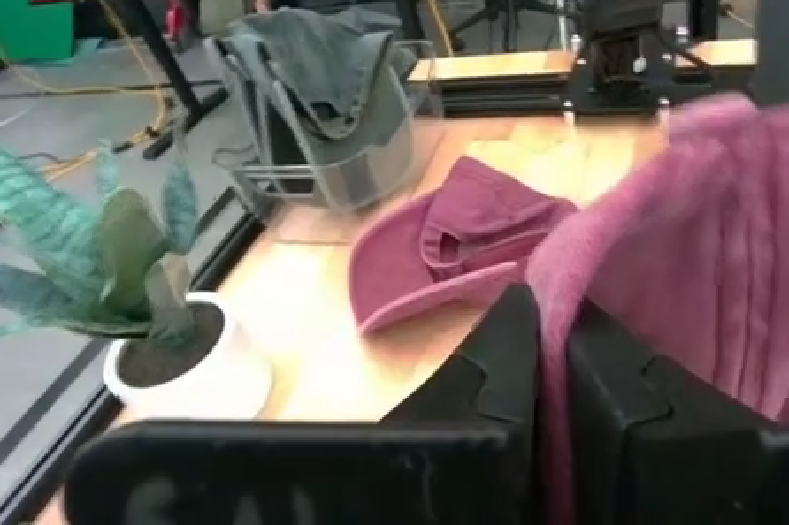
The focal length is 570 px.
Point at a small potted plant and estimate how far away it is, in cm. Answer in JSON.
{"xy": [107, 285], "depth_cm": 33.3}
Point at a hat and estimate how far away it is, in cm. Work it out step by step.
Position in the image: (441, 253)
Edges: (357, 323), (529, 188)
Size in the image = sqrt((529 - 357)^2 + (323 - 188)^2) = 219 px
True size ≈ 20.1 cm
Depth = focal length * true size / size in the image = 570 * 20.1 / 219 = 52.3 cm
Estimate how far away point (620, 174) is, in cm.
58.2
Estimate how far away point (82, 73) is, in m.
3.774
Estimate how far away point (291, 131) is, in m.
0.552
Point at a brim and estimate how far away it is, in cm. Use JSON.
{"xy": [386, 257], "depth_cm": 52.9}
